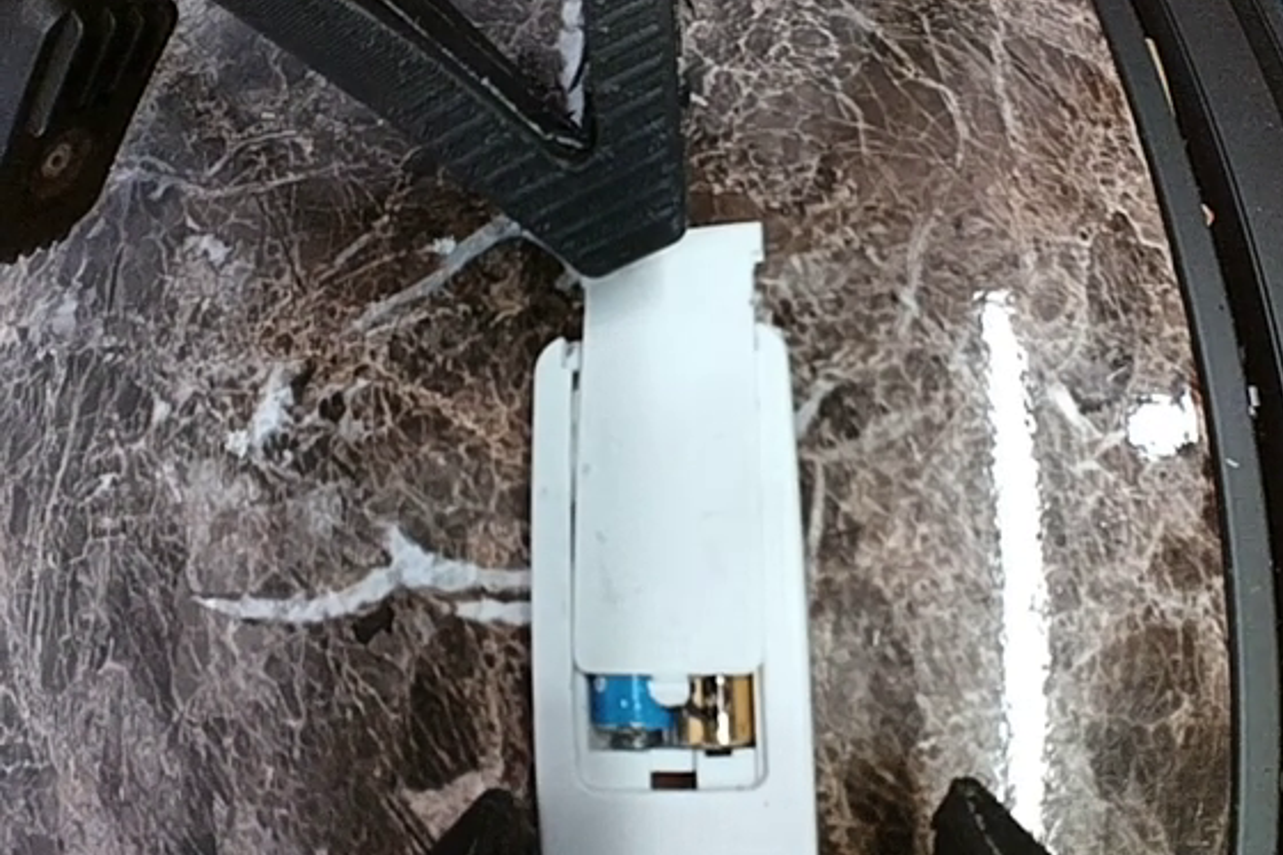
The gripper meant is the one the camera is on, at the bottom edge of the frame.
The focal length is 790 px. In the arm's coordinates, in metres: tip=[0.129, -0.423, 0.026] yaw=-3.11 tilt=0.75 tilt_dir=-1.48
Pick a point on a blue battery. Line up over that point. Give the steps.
Blue battery: at (628, 716)
Going straight down, the gripper lands at: (732, 825)
Offset right in the picture ~ -0.013 m
Offset up in the picture ~ 0.015 m
Picture right, in the arm's axes = (cos(yaw), sin(yaw)) = (cos(-3.11), sin(-3.11)) = (-1.000, -0.032)
Picture up, in the arm's axes = (-sin(yaw), cos(yaw)) = (0.032, -1.000)
Move = offset right * picture right + offset up * picture up = -0.013 * (-1.000, -0.032) + 0.015 * (0.032, -1.000) = (0.013, -0.015) m
Target = tip + move = (0.129, -0.423) + (0.013, -0.015) = (0.142, -0.438) m
Length of the move = sqrt(0.013**2 + (-0.015)**2) = 0.01985 m
Lined up already (within 0.02 m)? 0.01985 < 0.02, so yes
